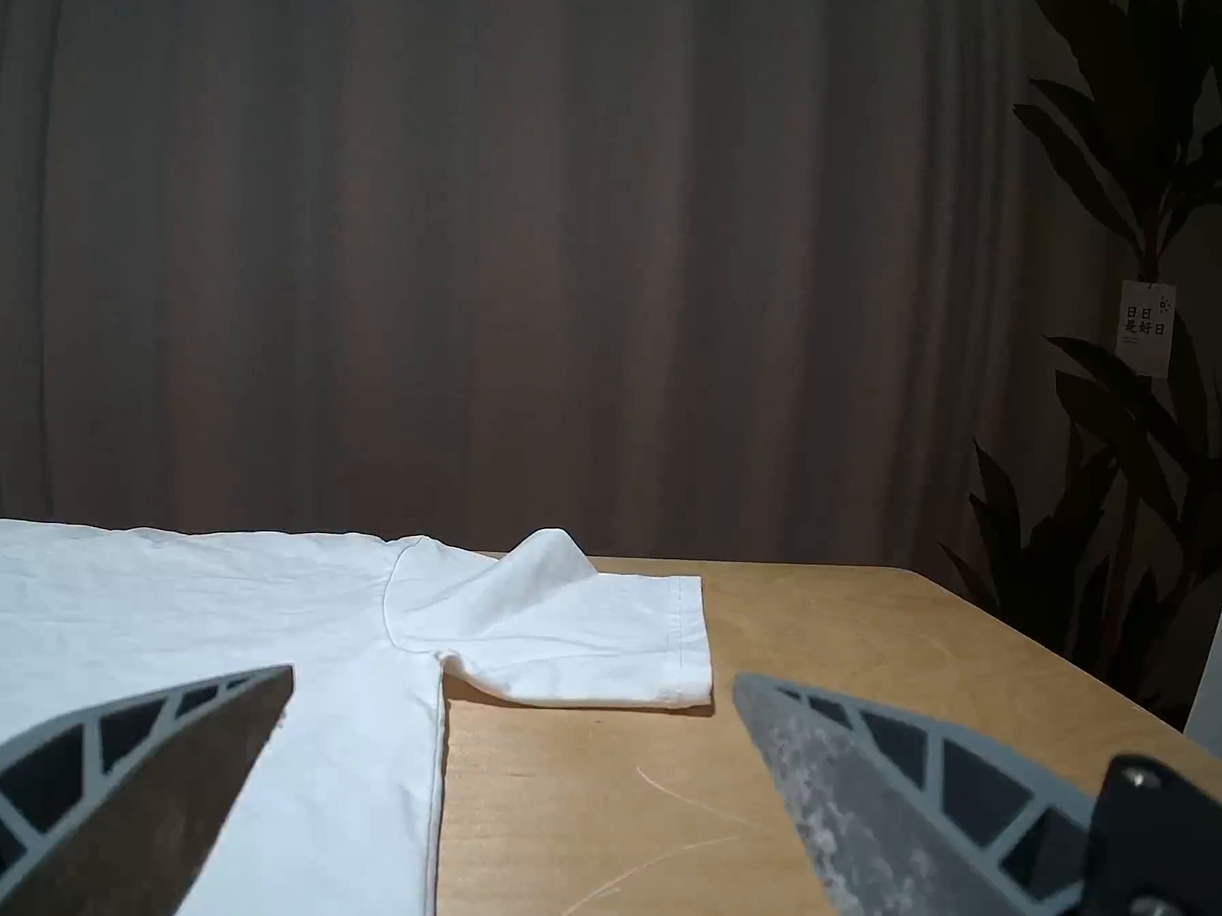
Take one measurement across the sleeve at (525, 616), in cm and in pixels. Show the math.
Real size ≈ 17.7 cm
Opposite edges: (384, 613), (704, 620)
Size in the image = √((704 − 384)² + (620 − 613)²) = 320 px
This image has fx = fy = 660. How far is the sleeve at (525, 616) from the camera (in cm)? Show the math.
Depth = focal length × real size / size in the image = 660 × 17.7 / 320 = 36.5 cm
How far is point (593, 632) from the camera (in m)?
0.351
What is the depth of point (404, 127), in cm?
94.8
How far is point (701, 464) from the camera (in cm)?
104.6
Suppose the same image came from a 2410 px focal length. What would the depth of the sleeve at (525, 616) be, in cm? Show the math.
Depth = focal length × real size / size in the image = 2410 × 17.7 / 320 = 133.3 cm
